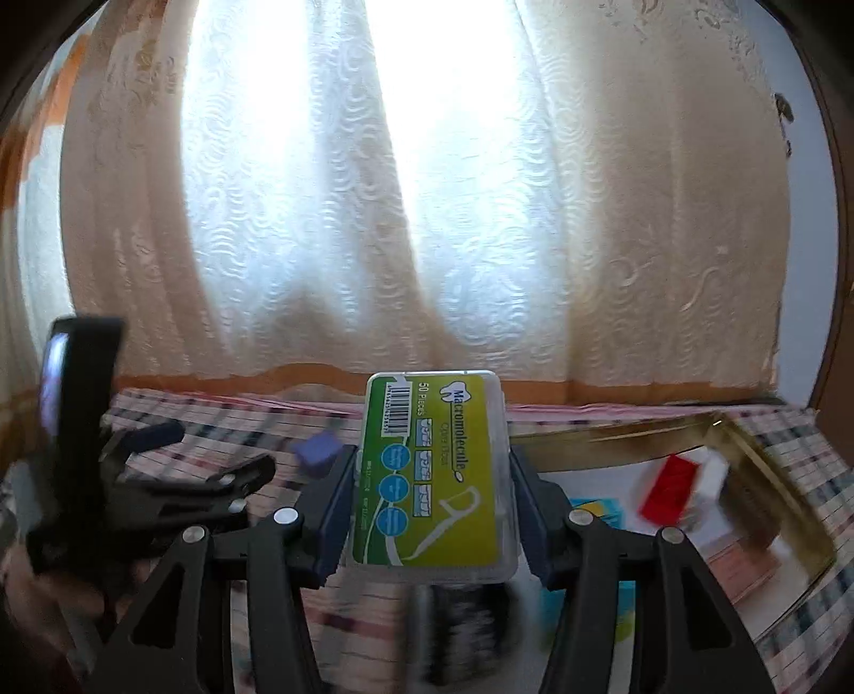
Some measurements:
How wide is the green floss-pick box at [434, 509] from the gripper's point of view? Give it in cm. Around 4.9 cm.
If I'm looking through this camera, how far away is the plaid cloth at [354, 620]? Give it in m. Around 0.147 m.
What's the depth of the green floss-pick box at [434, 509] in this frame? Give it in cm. Around 9.1 cm.
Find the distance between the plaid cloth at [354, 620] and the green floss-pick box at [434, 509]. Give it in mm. Around 129 mm.
